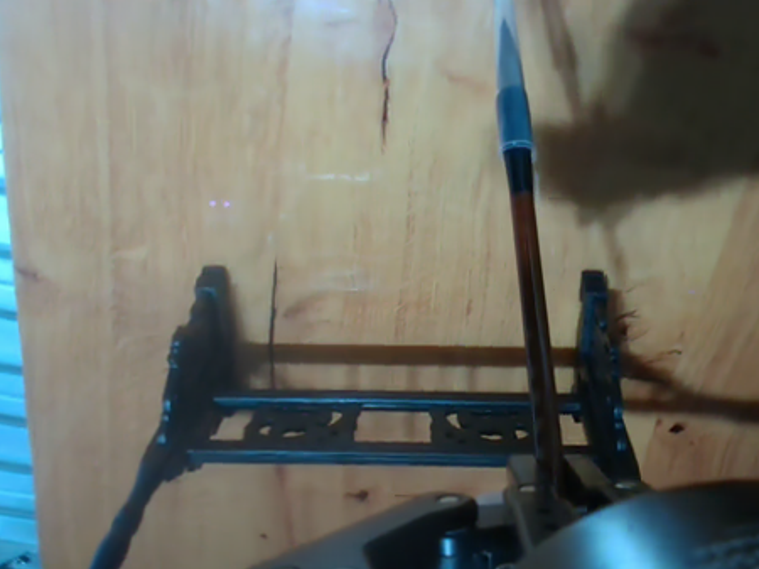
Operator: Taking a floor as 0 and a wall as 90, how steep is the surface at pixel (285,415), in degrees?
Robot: 88
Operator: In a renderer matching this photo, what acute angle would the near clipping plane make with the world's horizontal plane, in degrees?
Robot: 27
